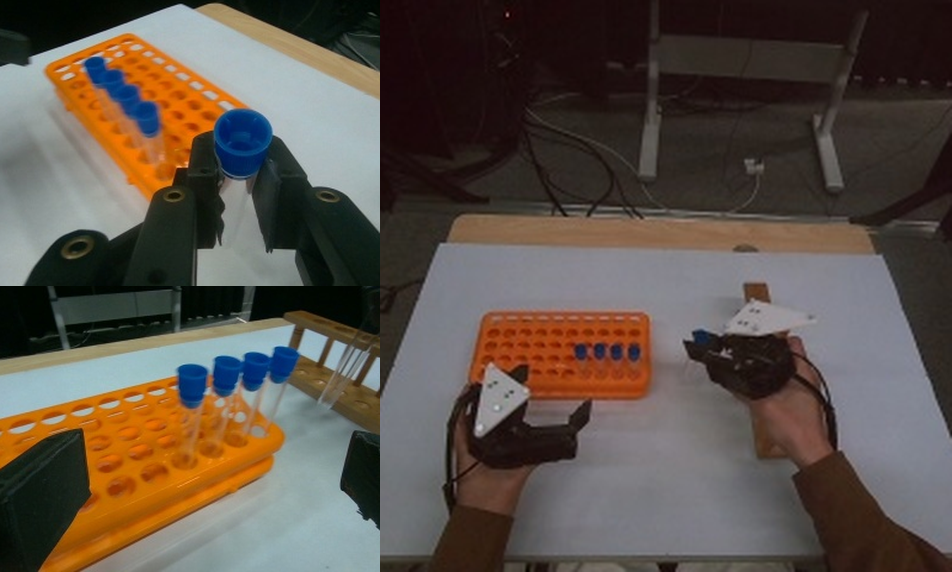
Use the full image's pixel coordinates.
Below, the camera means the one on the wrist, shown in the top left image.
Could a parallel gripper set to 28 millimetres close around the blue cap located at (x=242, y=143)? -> Yes.
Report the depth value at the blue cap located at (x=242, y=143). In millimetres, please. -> 89 millimetres.
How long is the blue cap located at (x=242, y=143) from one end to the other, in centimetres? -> 2.3 centimetres.
